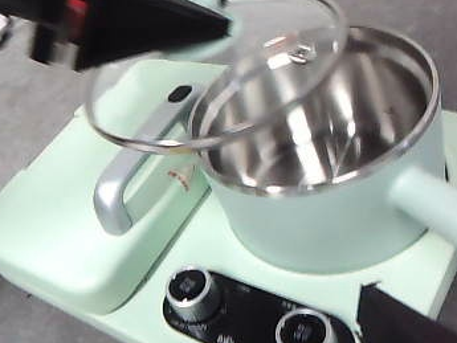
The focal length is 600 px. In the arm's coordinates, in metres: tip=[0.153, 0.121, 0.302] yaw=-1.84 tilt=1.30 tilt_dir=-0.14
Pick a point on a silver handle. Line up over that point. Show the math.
Silver handle: pixel (109, 199)
Spot straight below the gripper: below the image
Gap right in the image ≈ -0.107 m
Gap up in the image ≈ 0.238 m
Image right, in the arm's axes = (cos(yaw), sin(yaw)) = (cos(-1.84), sin(-1.84)) = (-0.266, -0.964)
Image up, in the arm's axes = (-sin(yaw), cos(yaw)) = (0.964, -0.266)
Move = gap right · image right + gap up · image up = -0.107 · (-0.266, -0.964) + 0.238 · (0.964, -0.266) = (0.258, 0.040) m
Goal = tip + move = (0.153, 0.121) + (0.258, 0.040) = (0.411, 0.161) m
Length of the move = √(0.258² + 0.040²) = 0.261 m
Lined up to begin with (within 0.02 m)? 0.261 ≥ 0.02, so no
